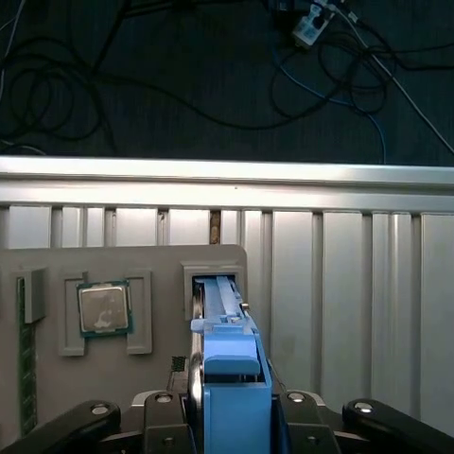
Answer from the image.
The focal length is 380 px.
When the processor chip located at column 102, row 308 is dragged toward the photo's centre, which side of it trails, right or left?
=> left
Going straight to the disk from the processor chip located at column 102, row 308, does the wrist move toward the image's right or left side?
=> right
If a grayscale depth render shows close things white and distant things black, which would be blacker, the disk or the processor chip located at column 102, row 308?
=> the processor chip
